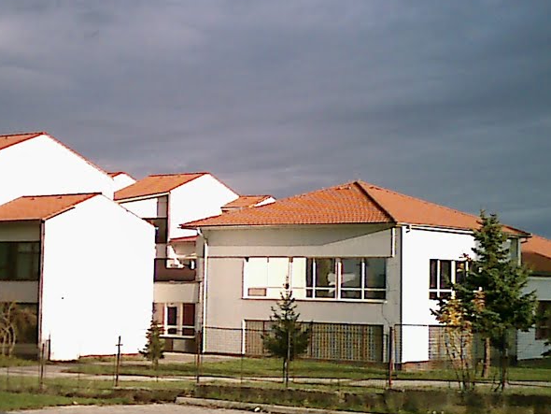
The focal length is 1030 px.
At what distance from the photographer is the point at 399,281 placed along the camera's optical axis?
131 feet

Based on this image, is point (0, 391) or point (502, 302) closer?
point (0, 391)

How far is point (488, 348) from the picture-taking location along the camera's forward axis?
35.7 m

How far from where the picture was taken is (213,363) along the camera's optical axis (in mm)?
38449

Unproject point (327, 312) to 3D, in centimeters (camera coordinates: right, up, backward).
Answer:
(208, -425, -4158)

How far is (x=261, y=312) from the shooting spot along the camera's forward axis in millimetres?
43021

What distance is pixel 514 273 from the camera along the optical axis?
39.3 m

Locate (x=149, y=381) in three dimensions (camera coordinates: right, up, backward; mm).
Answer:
(-3706, -5161, -30146)

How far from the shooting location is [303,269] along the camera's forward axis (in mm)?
45317

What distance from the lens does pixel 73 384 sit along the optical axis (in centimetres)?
2810

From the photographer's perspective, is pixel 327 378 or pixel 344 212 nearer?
pixel 327 378

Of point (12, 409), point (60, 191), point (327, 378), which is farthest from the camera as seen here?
point (60, 191)

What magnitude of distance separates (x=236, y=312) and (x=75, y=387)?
55.8 feet

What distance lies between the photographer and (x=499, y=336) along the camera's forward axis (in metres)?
36.9

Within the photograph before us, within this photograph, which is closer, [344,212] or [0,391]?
[0,391]

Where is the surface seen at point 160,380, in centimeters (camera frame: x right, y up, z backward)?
(-346, -522, -3065)

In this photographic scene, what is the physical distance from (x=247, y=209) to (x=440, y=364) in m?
11.7

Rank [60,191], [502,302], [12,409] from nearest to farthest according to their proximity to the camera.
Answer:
[12,409], [502,302], [60,191]

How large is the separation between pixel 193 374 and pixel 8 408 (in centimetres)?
1212

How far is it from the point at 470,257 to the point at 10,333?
1878 centimetres

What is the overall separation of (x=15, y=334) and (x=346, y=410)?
1985 centimetres

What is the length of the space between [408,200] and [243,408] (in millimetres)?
22997

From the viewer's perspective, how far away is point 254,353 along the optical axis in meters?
42.7
